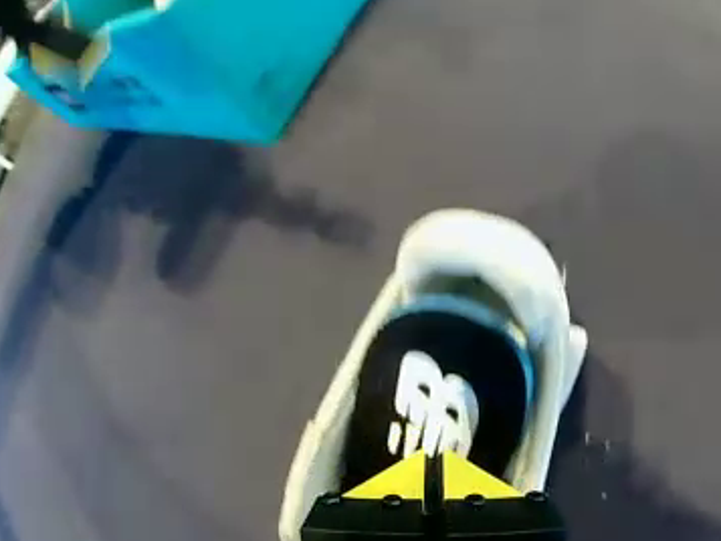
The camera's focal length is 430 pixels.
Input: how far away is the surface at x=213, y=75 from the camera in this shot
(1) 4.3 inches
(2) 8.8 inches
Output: 2
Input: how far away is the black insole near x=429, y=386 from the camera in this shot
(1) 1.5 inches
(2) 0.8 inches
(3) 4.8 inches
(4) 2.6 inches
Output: 3
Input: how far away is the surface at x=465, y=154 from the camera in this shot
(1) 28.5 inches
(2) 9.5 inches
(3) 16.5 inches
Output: 2
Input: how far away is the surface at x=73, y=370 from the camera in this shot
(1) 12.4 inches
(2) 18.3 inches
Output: 1
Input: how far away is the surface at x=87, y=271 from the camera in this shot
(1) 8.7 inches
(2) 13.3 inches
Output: 2
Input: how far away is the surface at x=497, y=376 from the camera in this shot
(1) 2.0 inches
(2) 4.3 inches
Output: 2
